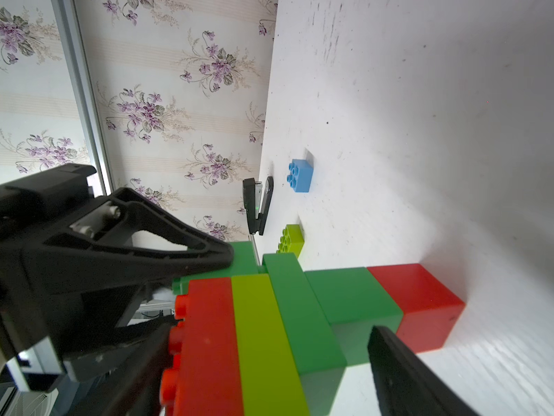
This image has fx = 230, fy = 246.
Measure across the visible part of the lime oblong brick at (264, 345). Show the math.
True size ≈ 1.8 cm
Edge pixels: (238, 349), (288, 343)
Size in pixels = √((288 − 238)² + (349 − 343)²) = 50 px
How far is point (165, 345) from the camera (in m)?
0.089
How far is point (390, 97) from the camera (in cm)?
15.9
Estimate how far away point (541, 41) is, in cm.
8.7
